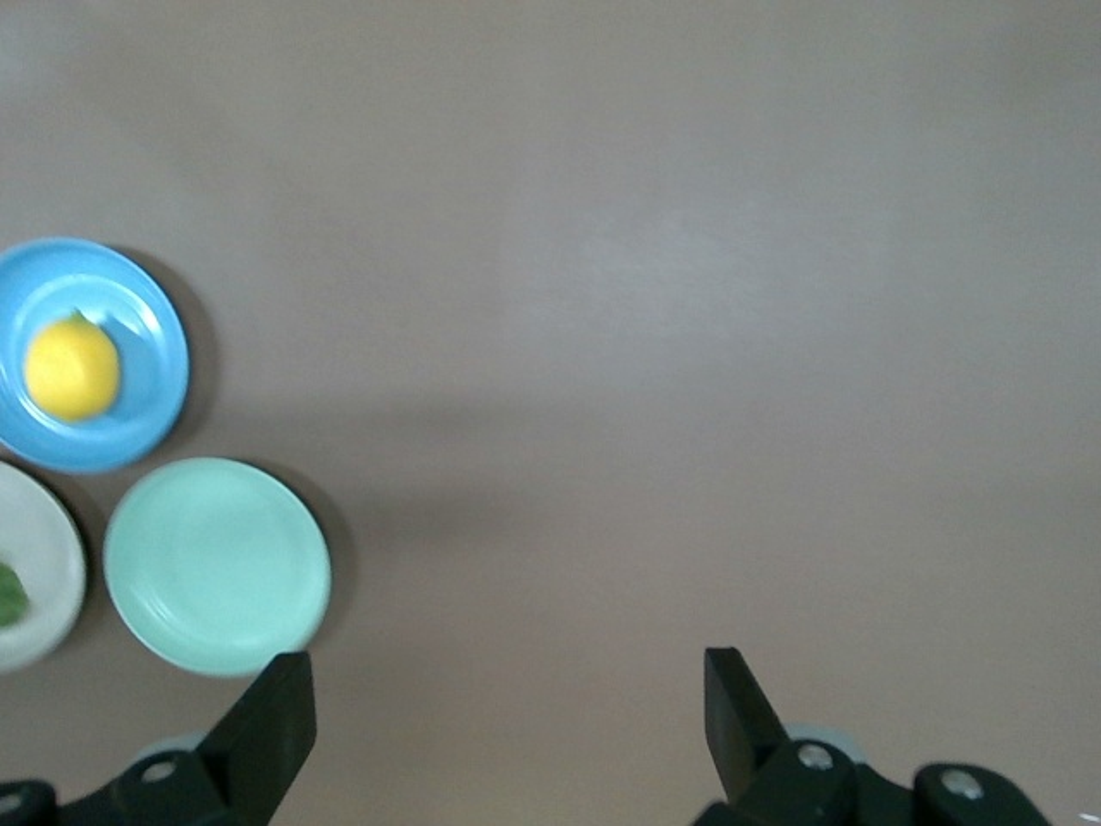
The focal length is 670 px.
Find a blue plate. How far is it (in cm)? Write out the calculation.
Position in the image: (148, 327)
Edge pixels: (95, 243), (95, 472)
Apparent span = 472 - 243 = 229 px
True span ~ 19.7 cm
Distance from the camera = focal length * true span / apparent span = 670 * 19.7 / 229 = 57.6 cm
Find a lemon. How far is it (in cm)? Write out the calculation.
Position in the image: (71, 370)
Edge pixels: (38, 406), (107, 337)
Apparent span = sqrt((107 - 38)**2 + (406 - 337)**2) = 98 px
True span ~ 7.7 cm
Distance from the camera = focal length * true span / apparent span = 670 * 7.7 / 98 = 52.6 cm
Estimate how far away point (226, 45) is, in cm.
55.3
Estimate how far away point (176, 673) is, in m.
0.626
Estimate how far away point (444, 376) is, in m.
0.587
